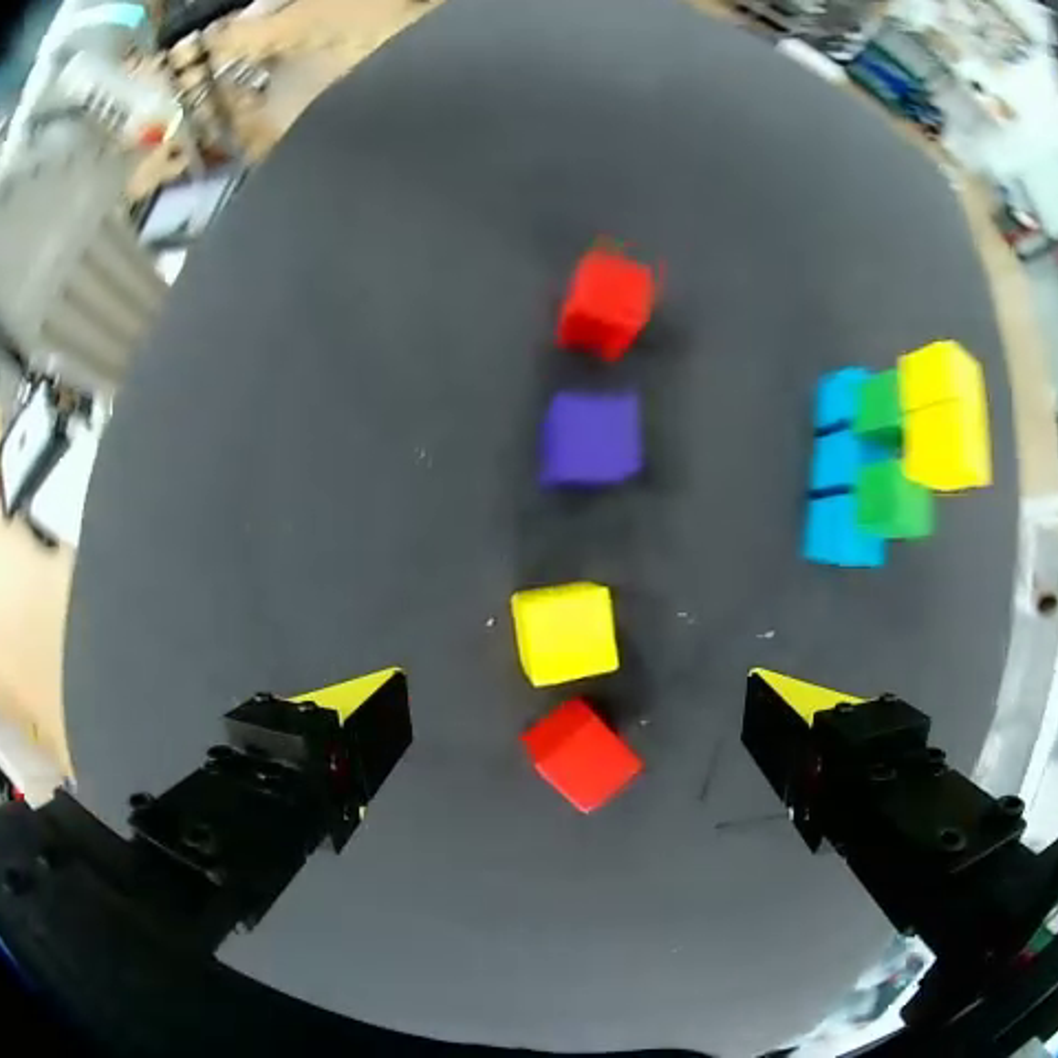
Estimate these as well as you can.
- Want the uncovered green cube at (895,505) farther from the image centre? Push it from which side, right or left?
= left
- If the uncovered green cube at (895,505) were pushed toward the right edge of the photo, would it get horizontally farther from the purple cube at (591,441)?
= yes
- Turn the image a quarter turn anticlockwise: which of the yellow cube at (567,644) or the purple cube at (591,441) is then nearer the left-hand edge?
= the purple cube
